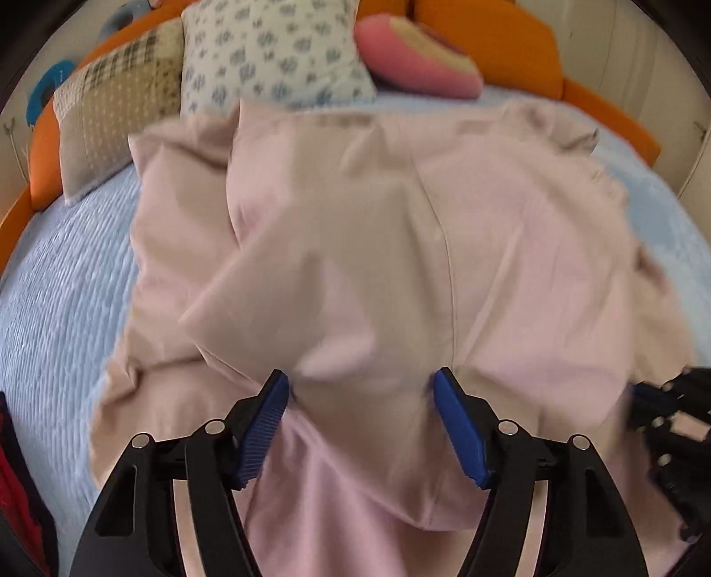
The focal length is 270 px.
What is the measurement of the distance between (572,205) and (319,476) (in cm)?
20.9

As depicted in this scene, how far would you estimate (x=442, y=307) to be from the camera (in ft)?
0.397

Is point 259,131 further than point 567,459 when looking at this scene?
Yes

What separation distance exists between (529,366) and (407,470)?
71mm

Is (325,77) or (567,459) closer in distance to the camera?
(567,459)

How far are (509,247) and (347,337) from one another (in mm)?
94

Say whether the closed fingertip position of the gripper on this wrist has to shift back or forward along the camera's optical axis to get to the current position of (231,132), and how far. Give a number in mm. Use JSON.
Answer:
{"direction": "forward", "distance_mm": 33}

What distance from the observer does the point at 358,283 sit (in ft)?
0.367

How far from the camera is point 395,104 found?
413mm

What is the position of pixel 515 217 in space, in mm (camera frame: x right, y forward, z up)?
(87, 129, 49)

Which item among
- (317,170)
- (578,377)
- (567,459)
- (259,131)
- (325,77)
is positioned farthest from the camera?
(325,77)

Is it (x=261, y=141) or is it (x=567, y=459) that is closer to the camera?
(x=567, y=459)

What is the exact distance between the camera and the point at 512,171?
0.456 feet

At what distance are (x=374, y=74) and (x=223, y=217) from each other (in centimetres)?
54.9

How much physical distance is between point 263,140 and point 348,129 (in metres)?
0.055

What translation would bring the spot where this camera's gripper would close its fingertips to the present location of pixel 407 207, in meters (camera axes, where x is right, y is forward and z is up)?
(0.025, 0.002, 0.085)

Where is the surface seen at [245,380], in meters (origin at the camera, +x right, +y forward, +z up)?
(-0.055, 0.123, -0.036)

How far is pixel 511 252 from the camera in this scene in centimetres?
12.3

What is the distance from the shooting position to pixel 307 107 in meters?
0.416

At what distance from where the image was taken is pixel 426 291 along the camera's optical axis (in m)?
0.122

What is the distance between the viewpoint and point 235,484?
5.8 cm

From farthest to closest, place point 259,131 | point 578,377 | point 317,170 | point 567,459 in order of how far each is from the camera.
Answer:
1. point 259,131
2. point 317,170
3. point 578,377
4. point 567,459

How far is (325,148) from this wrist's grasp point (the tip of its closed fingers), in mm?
127

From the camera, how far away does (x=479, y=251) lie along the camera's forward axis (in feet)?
0.413

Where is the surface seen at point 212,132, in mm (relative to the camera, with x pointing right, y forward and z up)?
(-114, 159, 136)

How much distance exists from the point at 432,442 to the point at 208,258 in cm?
15.4

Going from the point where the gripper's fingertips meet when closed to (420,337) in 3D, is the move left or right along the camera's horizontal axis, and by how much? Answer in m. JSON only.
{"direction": "right", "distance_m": 0.026}
